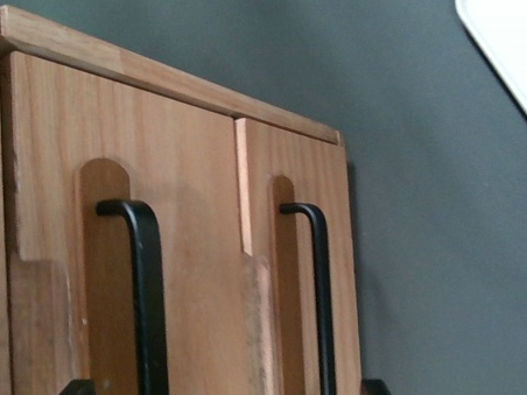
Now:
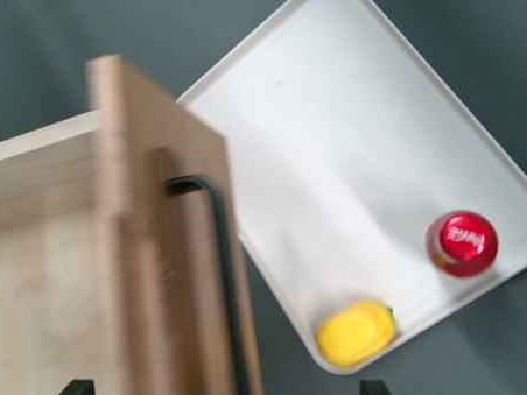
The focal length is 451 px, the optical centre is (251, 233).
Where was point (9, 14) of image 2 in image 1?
out of view
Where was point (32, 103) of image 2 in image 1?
out of view
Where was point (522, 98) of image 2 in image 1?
out of view
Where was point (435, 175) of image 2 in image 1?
out of view
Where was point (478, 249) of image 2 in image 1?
out of view
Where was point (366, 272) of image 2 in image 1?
out of view
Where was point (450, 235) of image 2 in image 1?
out of view
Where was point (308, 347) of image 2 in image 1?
out of view
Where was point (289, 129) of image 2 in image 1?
out of view
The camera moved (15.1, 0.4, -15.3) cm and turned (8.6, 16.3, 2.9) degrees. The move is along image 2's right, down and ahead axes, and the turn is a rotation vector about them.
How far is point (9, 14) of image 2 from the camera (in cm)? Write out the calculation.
Match in image 1: out of view, so can't triangulate
Depth ≈ 71.4 cm
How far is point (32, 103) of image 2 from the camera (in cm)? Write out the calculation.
Match in image 1: out of view, so can't triangulate
Depth ≈ 67.7 cm
